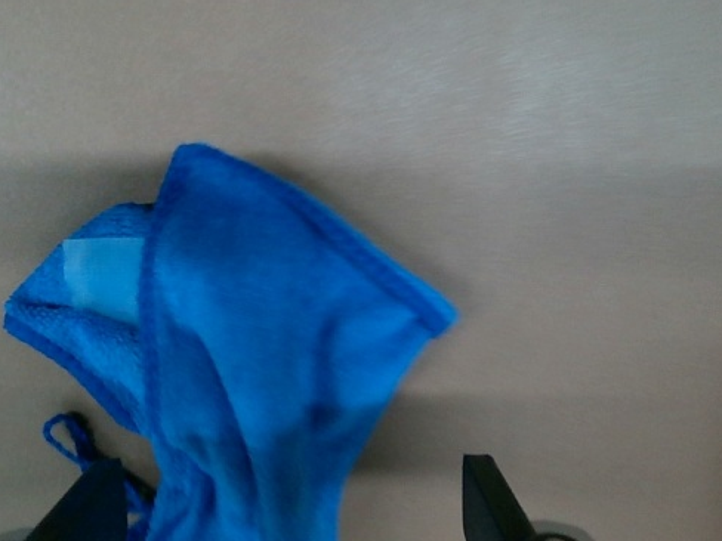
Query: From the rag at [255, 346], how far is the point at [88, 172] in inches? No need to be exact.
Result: 3
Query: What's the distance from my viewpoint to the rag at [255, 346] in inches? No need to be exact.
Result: 6
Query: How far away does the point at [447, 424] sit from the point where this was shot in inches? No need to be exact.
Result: 8
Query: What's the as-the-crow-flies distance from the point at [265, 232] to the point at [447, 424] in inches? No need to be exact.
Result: 4
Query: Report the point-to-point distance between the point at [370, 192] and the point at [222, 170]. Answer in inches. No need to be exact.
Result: 2
